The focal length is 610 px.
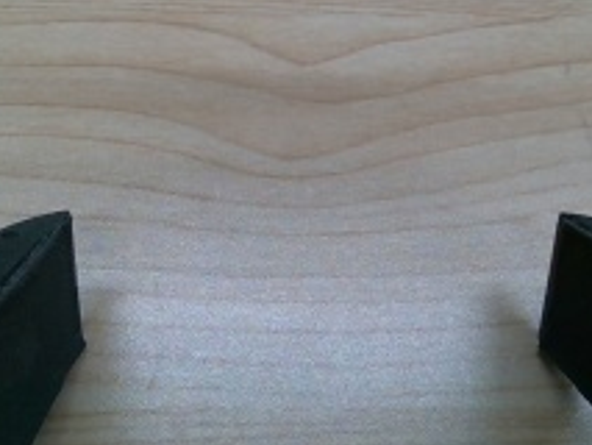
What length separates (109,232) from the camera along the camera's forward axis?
11.1cm

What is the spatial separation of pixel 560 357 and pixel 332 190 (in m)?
0.05

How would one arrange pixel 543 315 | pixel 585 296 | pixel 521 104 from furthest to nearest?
pixel 521 104, pixel 543 315, pixel 585 296

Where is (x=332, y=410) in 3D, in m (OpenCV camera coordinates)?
(0.006, 0.031, 0.099)

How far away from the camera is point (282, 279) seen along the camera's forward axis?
4.29 inches

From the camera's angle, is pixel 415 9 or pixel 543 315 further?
pixel 415 9

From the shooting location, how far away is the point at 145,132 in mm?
122

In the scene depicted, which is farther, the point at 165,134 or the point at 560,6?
the point at 560,6

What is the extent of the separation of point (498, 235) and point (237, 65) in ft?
0.21

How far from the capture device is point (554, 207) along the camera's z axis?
119 mm

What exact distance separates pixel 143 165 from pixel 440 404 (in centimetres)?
7.0

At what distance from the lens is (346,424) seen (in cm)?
9.8

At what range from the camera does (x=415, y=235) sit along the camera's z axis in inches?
4.52

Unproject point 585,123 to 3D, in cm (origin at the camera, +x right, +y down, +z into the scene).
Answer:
(6.0, -2.1, 12.9)

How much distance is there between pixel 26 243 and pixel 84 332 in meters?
0.03

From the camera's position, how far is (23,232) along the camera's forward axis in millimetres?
81

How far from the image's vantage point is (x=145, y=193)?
116 mm

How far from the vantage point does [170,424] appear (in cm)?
9.7

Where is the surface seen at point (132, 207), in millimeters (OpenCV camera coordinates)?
(-32, -3, 114)

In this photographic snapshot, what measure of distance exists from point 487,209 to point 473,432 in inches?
1.64

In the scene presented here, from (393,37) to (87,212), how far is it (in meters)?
0.08

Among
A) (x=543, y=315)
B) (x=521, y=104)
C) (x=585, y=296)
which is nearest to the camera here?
(x=585, y=296)

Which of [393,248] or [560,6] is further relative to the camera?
[560,6]
